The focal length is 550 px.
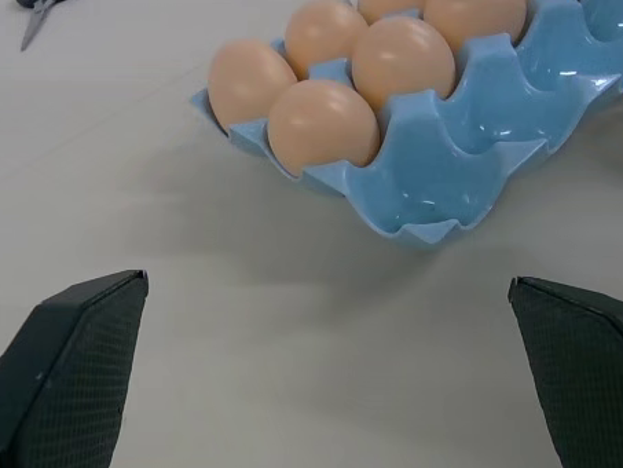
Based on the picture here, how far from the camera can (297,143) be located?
197 millimetres

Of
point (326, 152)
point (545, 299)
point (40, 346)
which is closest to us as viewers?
point (40, 346)

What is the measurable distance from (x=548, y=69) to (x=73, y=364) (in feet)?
0.775

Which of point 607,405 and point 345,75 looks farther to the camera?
point 345,75

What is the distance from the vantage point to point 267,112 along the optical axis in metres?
0.223

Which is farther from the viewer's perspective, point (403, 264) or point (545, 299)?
point (403, 264)

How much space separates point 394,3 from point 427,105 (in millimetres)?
81

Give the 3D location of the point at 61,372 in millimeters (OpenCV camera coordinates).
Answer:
(-30, 17, 64)

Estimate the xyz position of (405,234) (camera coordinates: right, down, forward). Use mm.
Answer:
(29, 0, 174)

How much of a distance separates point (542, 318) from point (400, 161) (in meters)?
0.118

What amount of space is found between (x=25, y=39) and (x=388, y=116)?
13.92 inches

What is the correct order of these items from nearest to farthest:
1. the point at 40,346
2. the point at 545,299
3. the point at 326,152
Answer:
1. the point at 40,346
2. the point at 545,299
3. the point at 326,152

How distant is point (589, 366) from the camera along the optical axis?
7.7cm

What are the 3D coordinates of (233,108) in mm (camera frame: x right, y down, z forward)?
(-33, -52, 228)

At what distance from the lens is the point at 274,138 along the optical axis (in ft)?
0.660

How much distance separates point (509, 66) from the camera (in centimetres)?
21.9

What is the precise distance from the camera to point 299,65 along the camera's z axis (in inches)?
9.65

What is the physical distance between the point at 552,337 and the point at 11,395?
0.079 metres

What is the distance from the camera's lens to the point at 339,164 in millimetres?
192

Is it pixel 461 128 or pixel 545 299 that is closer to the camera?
pixel 545 299

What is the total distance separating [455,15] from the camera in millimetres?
230

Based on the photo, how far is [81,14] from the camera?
1.478 feet

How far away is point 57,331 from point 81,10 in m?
0.464
